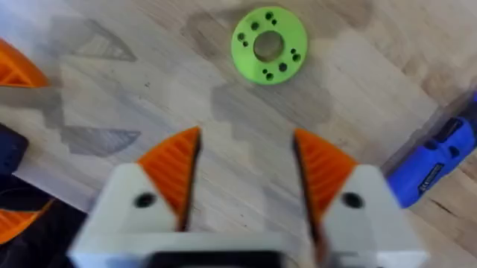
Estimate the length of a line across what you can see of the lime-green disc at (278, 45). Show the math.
Physical size ≈ 8.8 cm
Edge pixels: (231, 45), (307, 45)
Size in pixels = 307 - 231 = 76 px
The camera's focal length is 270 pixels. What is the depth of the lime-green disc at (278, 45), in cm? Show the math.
Depth = focal length · physical size / size in pixels = 270 · 8.8 / 76 = 31.3 cm
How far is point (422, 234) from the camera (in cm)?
43.9
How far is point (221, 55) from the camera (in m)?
0.339
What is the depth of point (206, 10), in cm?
32.1
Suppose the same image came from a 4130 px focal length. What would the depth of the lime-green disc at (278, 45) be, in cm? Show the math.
Depth = focal length · physical size / size in pixels = 4130 · 8.8 / 76 = 478.2 cm
